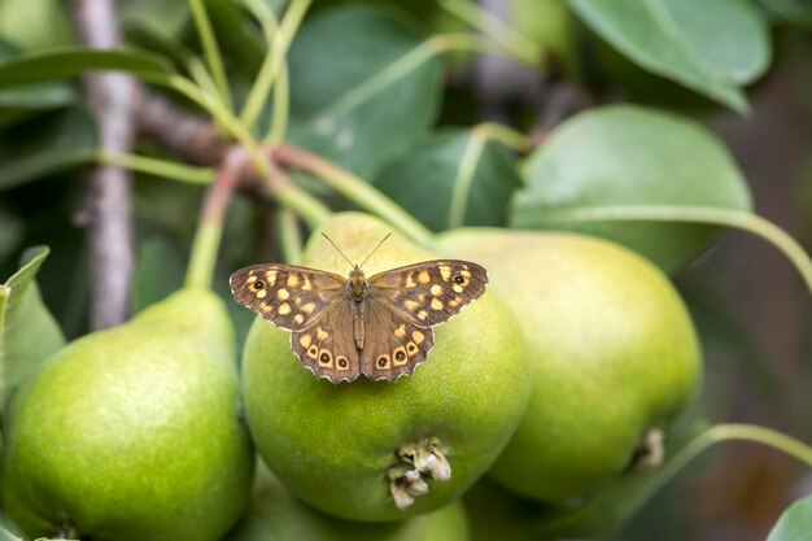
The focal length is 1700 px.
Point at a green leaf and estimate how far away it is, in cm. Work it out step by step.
Location: (631, 179)
Opposite edges: (524, 171), (745, 184)
Apparent span = sqrt((745 - 524)^2 + (184 - 171)^2) = 221 px
Real span ≈ 5.2 cm
Depth = focal length * real span / apparent span = 1700 * 5.2 / 221 = 40.0 cm
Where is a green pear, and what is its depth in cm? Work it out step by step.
Location: (385, 418)
Opposite edges: (256, 439), (525, 361)
Apparent span = sqrt((525 - 256)^2 + (439 - 361)^2) = 280 px
Real span ≈ 4.9 cm
Depth = focal length * real span / apparent span = 1700 * 4.9 / 280 = 29.8 cm
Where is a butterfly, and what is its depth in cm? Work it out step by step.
Location: (359, 313)
Opposite edges: (240, 302), (481, 295)
Apparent span = sqrt((481 - 240)^2 + (302 - 295)^2) = 241 px
Real span ≈ 4.1 cm
Depth = focal length * real span / apparent span = 1700 * 4.1 / 241 = 28.9 cm
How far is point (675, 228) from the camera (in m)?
0.396
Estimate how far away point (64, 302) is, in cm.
43.9
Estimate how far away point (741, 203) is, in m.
0.401
